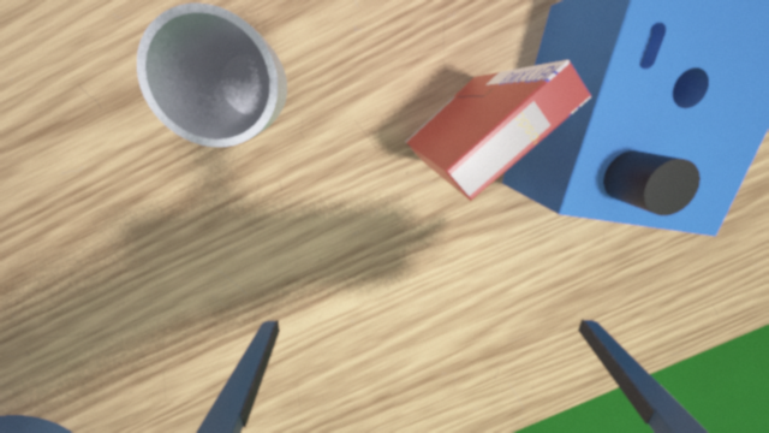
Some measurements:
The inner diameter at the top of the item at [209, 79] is 4.5 cm.
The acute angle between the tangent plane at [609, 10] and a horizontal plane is 90 degrees.
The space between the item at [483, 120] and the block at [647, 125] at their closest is 2.2 cm.
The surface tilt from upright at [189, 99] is 5 degrees.
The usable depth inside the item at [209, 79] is 6.1 cm.
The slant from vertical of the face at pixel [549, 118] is 90 degrees.
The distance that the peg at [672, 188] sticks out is 2.4 cm.
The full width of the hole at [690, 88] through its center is 1.7 cm.
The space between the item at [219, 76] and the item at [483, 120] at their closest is 6.7 cm.
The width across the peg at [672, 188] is 2.4 cm.
